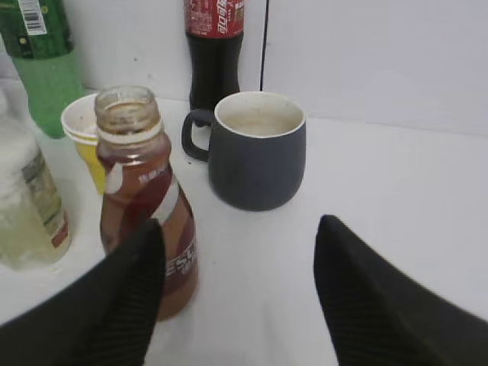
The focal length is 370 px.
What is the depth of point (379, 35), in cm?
39.8
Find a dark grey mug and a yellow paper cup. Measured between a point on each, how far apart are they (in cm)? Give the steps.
Dark grey mug: at (255, 156), depth ≈ 29.4 cm
Yellow paper cup: at (78, 118), depth ≈ 30.6 cm
Difference in the image plane ≈ 14.6 cm
Depth difference = 30.6 - 29.4 = 1.2 cm
Total distance = √(difference in the image plane² + depth difference²) = √(14.6² + 1.2²) = 14.6 cm
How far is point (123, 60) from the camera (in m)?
0.470
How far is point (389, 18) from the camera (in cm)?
38.6
